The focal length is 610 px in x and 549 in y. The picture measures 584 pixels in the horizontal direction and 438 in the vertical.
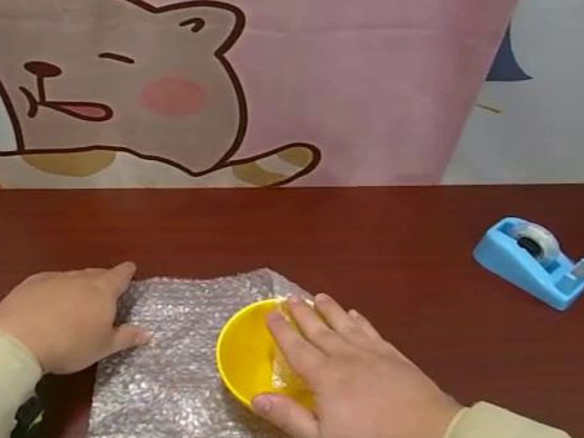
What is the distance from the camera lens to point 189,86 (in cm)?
59.6

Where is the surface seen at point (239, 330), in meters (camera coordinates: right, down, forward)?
(-0.044, 0.100, 0.504)

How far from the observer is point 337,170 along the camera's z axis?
0.705 meters

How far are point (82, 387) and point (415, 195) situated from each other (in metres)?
0.449

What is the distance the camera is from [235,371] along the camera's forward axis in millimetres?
480

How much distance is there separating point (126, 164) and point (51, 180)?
0.306ft

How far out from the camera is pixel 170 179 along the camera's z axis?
699mm

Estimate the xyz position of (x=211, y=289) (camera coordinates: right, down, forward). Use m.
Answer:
(-0.079, 0.075, 0.593)

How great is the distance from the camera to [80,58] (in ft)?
1.824

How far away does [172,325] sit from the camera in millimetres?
560

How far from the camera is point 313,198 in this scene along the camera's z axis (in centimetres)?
74.8

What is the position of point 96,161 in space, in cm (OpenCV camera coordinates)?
(-22.2, -7.2, 66.9)

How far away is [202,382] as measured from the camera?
0.516 m

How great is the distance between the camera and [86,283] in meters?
0.488
